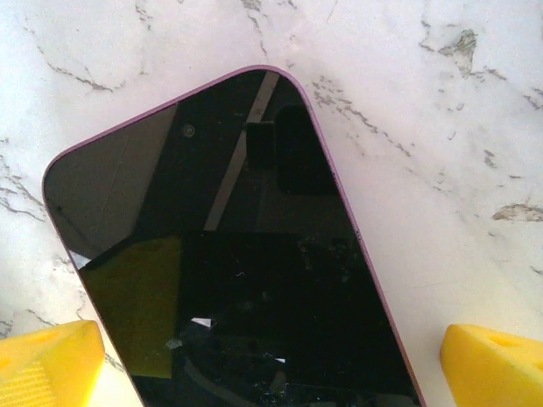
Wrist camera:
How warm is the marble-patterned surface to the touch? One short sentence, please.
I can't tell its temperature from a photo.

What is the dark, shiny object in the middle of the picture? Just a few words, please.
A smartphone with a purple rim

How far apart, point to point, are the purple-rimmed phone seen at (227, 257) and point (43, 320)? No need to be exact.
approx. 6 cm

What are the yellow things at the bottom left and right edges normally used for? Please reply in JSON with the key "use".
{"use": "gripping and holding objects"}

